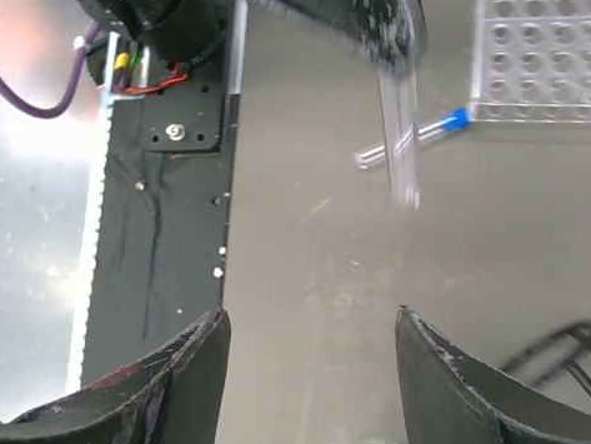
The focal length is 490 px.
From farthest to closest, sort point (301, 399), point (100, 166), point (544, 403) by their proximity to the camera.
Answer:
1. point (100, 166)
2. point (301, 399)
3. point (544, 403)

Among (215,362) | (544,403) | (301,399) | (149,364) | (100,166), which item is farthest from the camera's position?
(100,166)

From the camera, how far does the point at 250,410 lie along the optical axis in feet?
1.162

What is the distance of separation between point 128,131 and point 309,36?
169 mm

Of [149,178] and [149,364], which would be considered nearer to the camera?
[149,364]

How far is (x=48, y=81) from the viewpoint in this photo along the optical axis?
46.0 centimetres

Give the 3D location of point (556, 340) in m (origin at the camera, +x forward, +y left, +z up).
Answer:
(0.303, -0.170, -0.077)

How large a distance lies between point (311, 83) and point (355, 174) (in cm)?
8.3

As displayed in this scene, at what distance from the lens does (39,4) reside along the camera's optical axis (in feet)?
1.579

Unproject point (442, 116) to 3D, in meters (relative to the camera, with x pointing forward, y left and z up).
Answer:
(0.353, -0.106, 0.076)

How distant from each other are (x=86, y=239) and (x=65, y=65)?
16.3cm

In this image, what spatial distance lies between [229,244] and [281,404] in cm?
12.7

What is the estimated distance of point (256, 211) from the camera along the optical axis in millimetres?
382

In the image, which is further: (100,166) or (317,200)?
(100,166)

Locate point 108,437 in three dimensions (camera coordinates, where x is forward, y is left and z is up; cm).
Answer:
(6.4, 2.5, -2.8)

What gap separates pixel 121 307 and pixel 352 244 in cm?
19.2

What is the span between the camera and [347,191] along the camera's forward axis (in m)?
0.364

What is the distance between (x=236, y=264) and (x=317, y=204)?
0.254 feet

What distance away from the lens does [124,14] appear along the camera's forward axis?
1.089 feet

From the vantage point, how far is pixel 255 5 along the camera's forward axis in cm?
41.8

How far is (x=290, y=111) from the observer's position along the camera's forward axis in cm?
39.0

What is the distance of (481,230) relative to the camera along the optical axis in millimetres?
331

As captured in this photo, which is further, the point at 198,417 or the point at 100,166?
the point at 100,166
